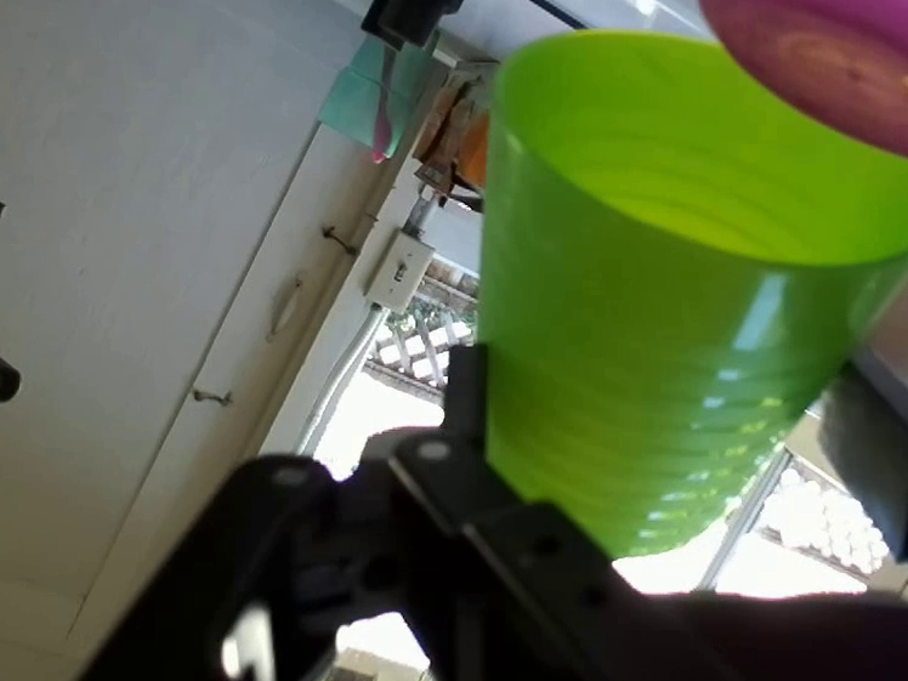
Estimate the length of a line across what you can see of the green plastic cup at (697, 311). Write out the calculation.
Physical size ~ 6.4 cm
Endpoints: (487, 168), (819, 394)
Apparent size = sqrt((819 - 487)**2 + (394 - 168)**2) = 402 px
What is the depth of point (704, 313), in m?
0.125
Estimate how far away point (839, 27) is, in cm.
11.8
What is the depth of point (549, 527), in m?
0.097
